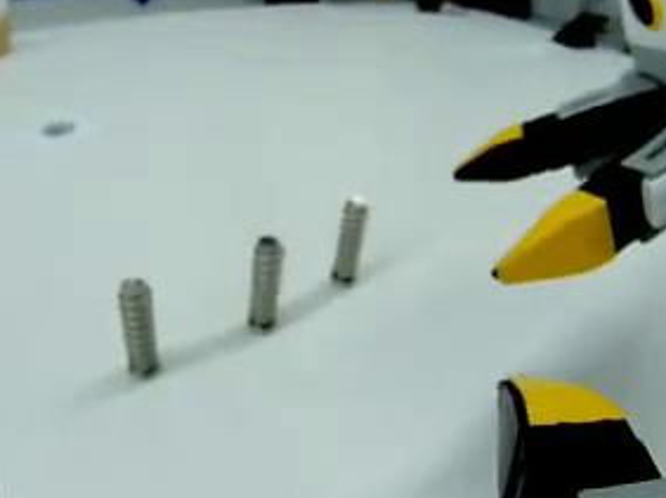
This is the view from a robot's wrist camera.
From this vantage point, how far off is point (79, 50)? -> About 0.716 metres
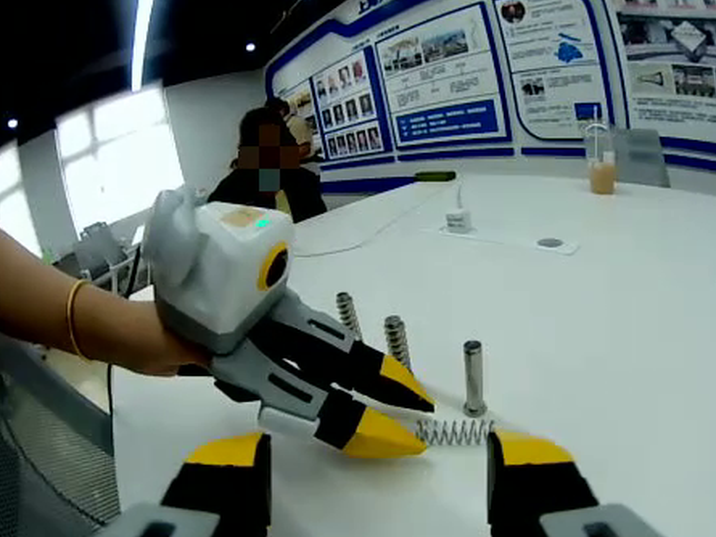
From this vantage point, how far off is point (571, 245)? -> About 0.427 metres
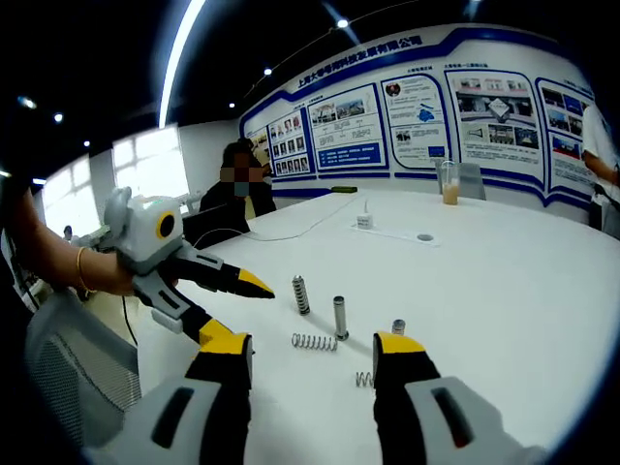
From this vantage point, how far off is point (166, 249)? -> About 0.168 metres
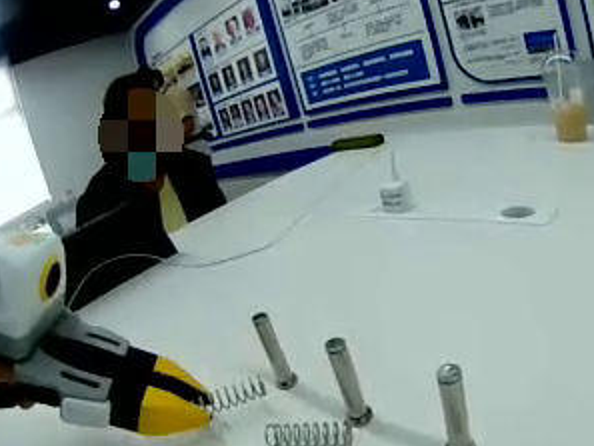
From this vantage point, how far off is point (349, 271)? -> About 0.441 metres
